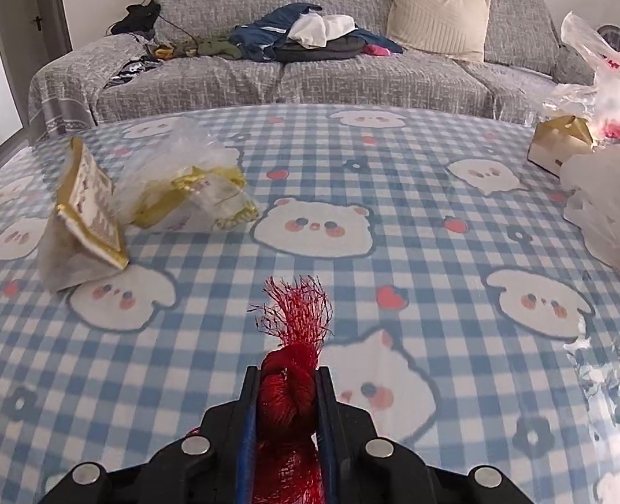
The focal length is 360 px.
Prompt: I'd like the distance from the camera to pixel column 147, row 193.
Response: approximately 26.4 centimetres

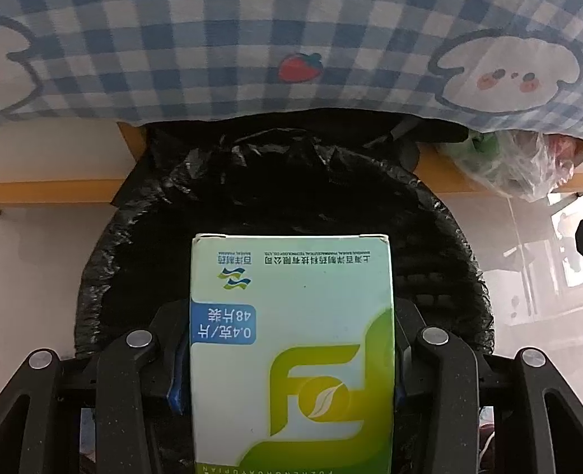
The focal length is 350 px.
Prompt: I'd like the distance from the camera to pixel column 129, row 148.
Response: approximately 26.8 centimetres

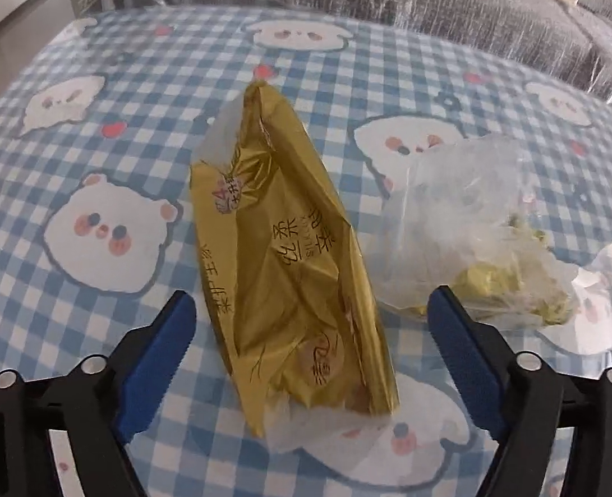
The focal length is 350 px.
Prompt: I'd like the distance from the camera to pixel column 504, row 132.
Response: approximately 27.5 centimetres

